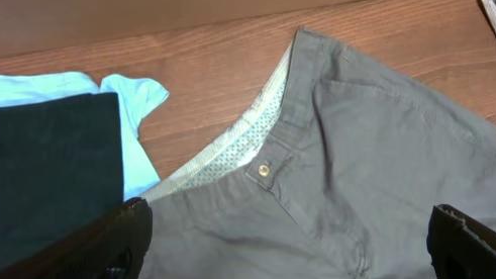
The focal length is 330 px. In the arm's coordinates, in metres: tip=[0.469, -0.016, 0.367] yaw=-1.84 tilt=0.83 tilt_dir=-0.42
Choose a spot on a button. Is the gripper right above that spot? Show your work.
Button: pixel (263, 170)
Where the gripper would land: (245, 221)
Error right in the picture ~ 0.021 m
Error up in the picture ~ 0.069 m
Picture right, in the arm's axes = (cos(yaw), sin(yaw)) = (cos(-1.84), sin(-1.84)) = (-0.266, -0.964)
Picture up, in the arm's axes = (-sin(yaw), cos(yaw)) = (0.964, -0.266)
Move = error right * picture right + error up * picture up = 0.021 * (-0.266, -0.964) + 0.069 * (0.964, -0.266) = (0.061, -0.039) m
New position = tip + move = (0.469, -0.016) + (0.061, -0.039) = (0.530, -0.055) m
Length of the move = sqrt(0.061**2 + (-0.039)**2) = 0.072 m
Lined up (within 0.02 m)? 0.072 >= 0.02, so no
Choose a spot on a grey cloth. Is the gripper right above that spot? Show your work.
Grey cloth: pixel (377, 151)
Where the gripper would land: (245, 221)
Error right in the picture ~ 0.194 m
Error up in the picture ~ 0.103 m
Picture right, in the arm's axes = (cos(yaw), sin(yaw)) = (cos(-1.84), sin(-1.84)) = (-0.266, -0.964)
Picture up, in the arm's axes = (-sin(yaw), cos(yaw)) = (0.964, -0.266)
Move = error right * picture right + error up * picture up = 0.194 * (-0.266, -0.964) + 0.103 * (0.964, -0.266) = (0.048, -0.214) m
New position = tip + move = (0.469, -0.016) + (0.048, -0.214) = (0.517, -0.230) m
Length of the move = sqrt(0.048**2 + (-0.214)**2) = 0.219 m
Lined up (within 0.02 m)? 0.219 >= 0.02, so no
